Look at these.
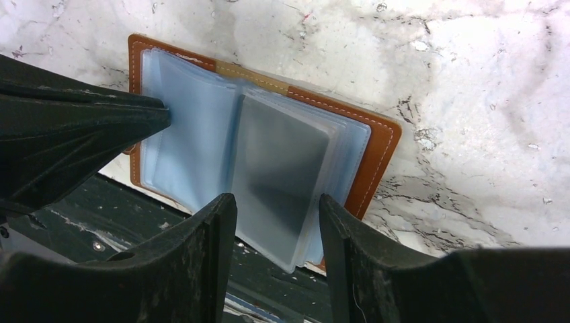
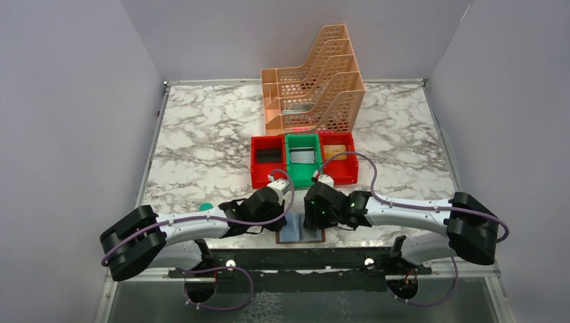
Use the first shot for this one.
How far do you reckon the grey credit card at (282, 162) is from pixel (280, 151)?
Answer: 0.6 centimetres.
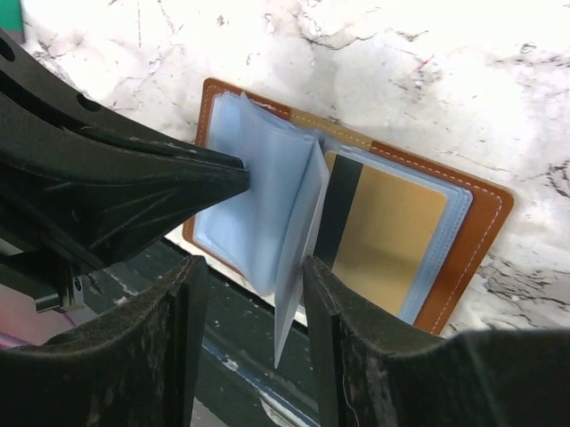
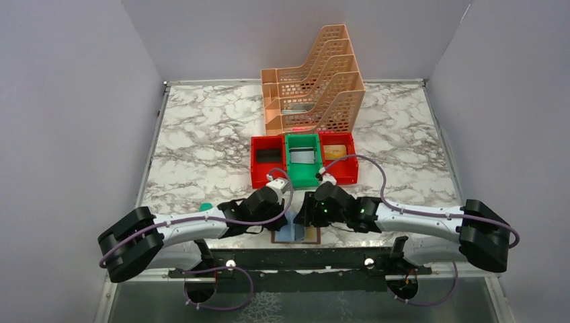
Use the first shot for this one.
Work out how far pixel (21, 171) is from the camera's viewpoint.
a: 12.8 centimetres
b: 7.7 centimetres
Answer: a
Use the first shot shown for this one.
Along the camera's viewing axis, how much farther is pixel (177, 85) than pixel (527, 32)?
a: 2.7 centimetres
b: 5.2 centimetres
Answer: b
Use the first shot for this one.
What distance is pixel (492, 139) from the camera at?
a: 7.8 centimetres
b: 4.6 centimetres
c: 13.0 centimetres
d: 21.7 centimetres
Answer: c
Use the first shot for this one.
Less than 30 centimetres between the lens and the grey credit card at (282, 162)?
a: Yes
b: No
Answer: a
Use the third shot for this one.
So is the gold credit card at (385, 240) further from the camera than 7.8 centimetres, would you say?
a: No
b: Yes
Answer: b
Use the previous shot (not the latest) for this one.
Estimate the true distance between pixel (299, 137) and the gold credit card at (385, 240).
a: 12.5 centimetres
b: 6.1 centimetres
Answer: b
